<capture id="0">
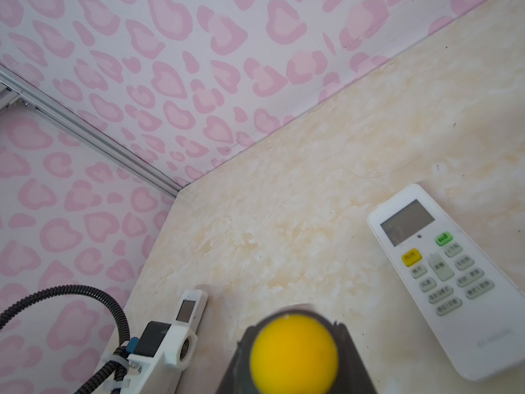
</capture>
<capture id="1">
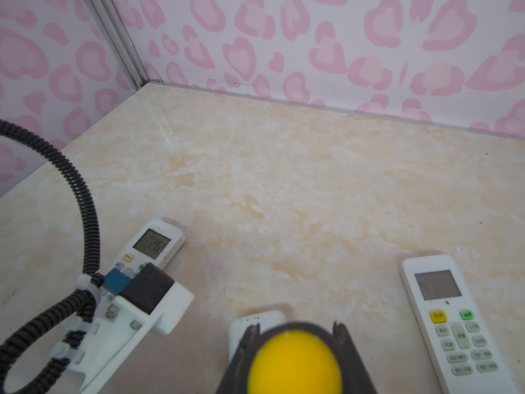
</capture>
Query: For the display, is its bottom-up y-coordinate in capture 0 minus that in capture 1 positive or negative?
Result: Positive.
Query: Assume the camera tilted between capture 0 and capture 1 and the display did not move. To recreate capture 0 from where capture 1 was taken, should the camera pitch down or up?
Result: Down.
